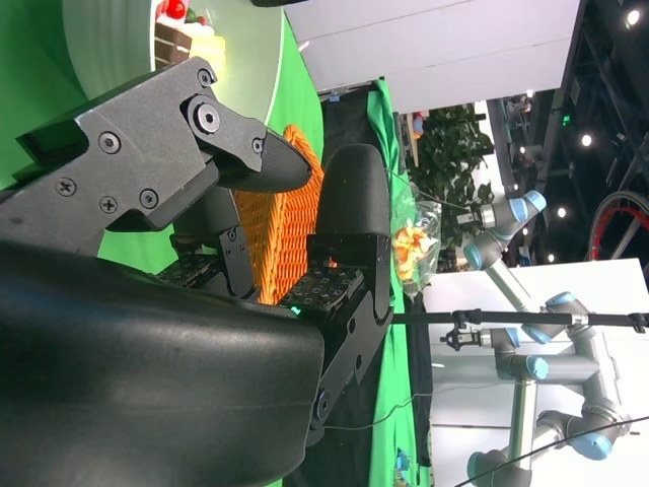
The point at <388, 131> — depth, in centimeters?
I'd say 122.4 cm.
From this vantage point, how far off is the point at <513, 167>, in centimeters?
524.3 cm, roughly.
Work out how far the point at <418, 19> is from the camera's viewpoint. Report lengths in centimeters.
230.1 cm or so.
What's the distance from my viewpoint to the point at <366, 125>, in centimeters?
Its depth is about 122.7 cm.
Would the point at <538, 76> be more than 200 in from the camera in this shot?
no
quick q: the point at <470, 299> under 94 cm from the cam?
no
